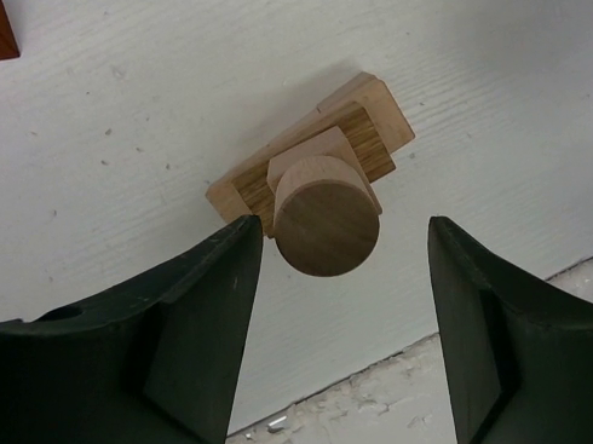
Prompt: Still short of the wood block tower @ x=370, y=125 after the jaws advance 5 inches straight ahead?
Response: No

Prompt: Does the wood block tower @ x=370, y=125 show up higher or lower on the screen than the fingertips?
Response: The wood block tower @ x=370, y=125 is higher in the shot.

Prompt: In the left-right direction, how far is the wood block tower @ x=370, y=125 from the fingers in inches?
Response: Best guess: 0.4 inches right.

